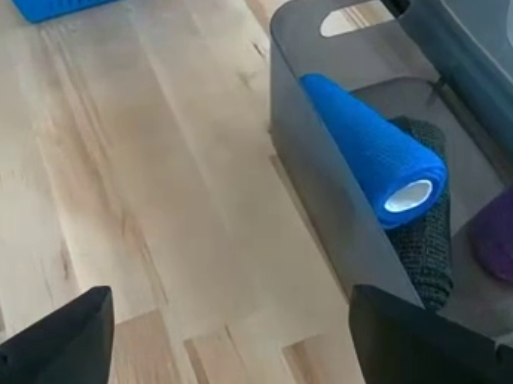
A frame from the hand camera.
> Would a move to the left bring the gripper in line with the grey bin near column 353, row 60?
no
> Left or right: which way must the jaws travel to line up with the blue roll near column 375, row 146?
right
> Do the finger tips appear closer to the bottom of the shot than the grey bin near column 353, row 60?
yes
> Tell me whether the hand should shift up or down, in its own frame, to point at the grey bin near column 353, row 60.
up
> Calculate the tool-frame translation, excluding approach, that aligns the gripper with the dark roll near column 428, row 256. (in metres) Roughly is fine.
right 0.10, down 0.04
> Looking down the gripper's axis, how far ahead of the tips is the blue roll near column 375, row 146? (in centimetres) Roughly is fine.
13
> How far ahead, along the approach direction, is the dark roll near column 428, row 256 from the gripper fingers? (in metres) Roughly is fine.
0.12
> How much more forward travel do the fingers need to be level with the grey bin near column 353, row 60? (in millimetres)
229
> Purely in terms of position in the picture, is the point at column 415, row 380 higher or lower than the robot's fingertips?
lower
